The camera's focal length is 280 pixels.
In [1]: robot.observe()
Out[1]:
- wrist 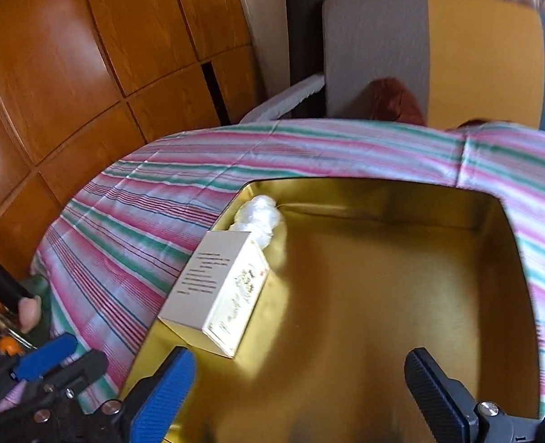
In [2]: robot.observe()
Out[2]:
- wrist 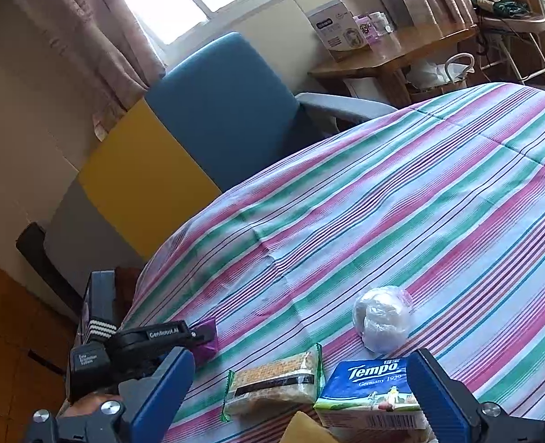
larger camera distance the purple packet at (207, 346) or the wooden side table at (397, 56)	the wooden side table
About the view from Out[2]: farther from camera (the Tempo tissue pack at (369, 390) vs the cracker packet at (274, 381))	the cracker packet
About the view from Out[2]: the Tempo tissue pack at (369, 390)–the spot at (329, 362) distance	75 millimetres
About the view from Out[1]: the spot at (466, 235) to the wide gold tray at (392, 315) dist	126 millimetres
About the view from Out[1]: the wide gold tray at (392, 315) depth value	204 millimetres
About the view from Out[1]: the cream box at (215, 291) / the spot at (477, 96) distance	898 millimetres
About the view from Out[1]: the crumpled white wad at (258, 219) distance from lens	281 millimetres
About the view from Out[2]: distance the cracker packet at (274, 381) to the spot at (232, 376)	69 millimetres
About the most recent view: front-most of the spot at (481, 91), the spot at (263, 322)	the spot at (263, 322)
